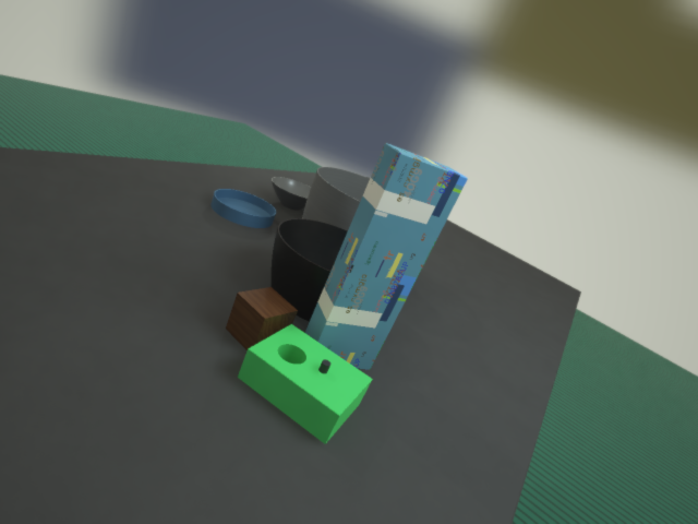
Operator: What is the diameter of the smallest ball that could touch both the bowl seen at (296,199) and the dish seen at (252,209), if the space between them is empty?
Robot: 0.054 m
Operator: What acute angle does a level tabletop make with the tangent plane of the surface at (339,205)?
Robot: 89°
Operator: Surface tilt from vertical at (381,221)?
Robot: 0°
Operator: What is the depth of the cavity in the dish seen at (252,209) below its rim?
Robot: 0.016 m
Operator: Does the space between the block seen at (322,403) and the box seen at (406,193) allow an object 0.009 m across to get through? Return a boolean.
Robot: false
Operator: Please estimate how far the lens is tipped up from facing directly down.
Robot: 69°
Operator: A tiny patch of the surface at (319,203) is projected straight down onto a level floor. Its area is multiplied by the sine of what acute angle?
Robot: 2°
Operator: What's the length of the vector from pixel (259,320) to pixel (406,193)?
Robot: 0.177 m
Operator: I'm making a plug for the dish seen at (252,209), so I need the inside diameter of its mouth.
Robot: 0.102 m
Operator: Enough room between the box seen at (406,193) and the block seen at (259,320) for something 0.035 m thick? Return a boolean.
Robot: false
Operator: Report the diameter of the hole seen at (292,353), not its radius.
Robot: 0.027 m
